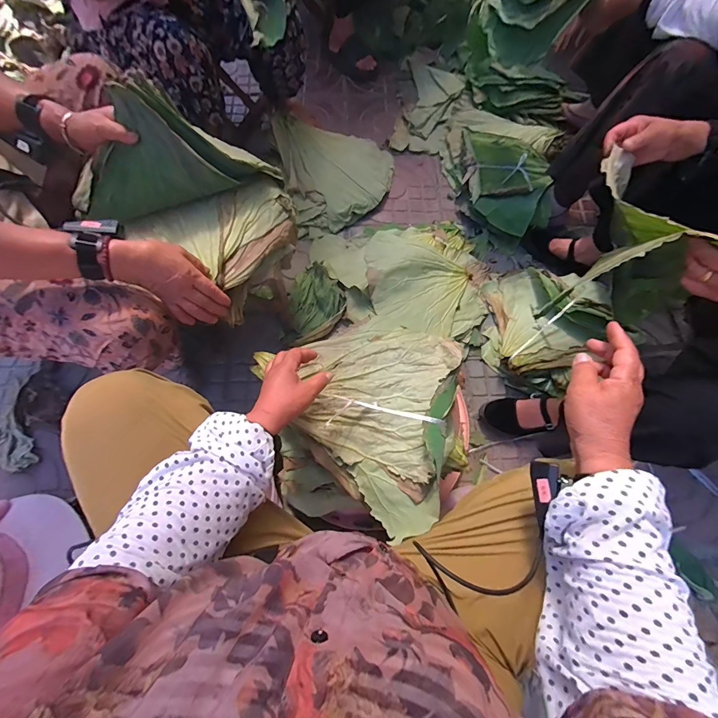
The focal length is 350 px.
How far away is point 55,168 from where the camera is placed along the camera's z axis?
0.643 meters

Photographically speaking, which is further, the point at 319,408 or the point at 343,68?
the point at 343,68

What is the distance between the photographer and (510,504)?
0.479m

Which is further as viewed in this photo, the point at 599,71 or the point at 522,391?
the point at 599,71

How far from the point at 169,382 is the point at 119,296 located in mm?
185

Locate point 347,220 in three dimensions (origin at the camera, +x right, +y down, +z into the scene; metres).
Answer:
(-0.035, -0.439, 1.108)

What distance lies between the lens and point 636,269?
64.0 cm

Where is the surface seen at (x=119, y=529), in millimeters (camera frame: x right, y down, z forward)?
(-225, 160, 329)

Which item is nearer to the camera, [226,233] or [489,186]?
[226,233]

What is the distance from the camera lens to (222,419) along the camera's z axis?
17.51 inches

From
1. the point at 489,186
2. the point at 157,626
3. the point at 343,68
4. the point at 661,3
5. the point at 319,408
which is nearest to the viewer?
the point at 157,626

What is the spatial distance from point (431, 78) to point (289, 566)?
168.9cm

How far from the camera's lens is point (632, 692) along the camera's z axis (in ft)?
0.835

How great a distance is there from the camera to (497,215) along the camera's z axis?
1047mm

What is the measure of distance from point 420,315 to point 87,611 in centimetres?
82.9

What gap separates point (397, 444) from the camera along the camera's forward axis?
2.003 ft

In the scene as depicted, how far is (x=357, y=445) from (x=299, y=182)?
85.6 centimetres

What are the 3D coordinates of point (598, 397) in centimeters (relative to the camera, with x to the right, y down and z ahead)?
(25.4, 4.1, 37.1)

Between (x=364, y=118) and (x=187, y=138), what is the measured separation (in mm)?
970

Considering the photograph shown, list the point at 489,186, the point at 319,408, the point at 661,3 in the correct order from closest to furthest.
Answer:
the point at 319,408, the point at 661,3, the point at 489,186

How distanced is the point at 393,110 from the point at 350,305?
0.889 metres

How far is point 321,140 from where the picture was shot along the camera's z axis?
1.130 m

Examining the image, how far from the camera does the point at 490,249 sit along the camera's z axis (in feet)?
3.551
